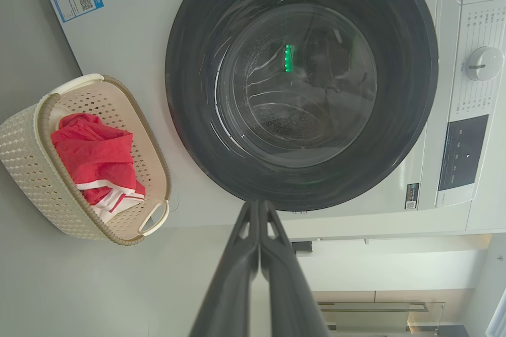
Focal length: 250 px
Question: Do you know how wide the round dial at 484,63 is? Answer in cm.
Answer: 6.2 centimeters.

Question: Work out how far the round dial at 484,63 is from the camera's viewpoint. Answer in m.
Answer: 0.413 meters.

